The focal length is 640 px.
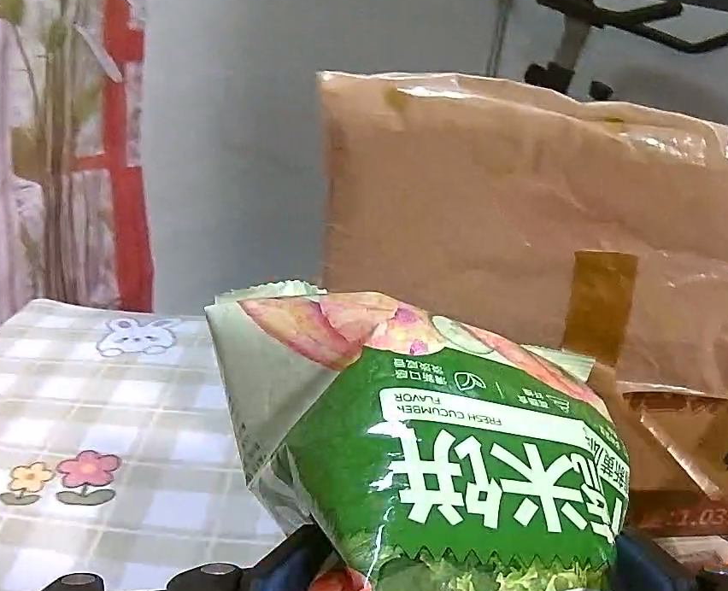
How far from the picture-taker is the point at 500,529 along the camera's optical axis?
0.344 feet

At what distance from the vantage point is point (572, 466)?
0.385ft

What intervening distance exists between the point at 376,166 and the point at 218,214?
3.603ft

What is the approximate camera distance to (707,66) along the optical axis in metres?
1.29

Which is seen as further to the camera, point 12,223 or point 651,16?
point 651,16

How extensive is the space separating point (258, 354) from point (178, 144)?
1.14 m

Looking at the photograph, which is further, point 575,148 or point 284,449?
point 575,148

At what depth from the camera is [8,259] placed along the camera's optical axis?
1.912 feet

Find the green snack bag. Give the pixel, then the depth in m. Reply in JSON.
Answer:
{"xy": [446, 519], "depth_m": 0.104}

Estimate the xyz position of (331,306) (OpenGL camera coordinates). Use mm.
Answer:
(-7, -2, -136)

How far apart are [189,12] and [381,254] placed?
104.7 centimetres

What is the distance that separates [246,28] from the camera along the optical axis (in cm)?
119.9

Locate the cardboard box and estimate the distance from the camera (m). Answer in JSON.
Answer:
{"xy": [566, 219], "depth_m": 0.247}

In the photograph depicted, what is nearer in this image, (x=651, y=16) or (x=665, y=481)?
(x=665, y=481)

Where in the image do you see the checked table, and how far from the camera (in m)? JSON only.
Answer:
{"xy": [53, 406], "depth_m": 0.415}

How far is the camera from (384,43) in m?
1.46

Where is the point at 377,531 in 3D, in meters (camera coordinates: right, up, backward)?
(0.002, -0.039, -0.102)

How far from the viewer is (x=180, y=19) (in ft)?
3.57

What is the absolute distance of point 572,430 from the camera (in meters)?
0.12

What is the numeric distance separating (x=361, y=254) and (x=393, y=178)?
3.4cm
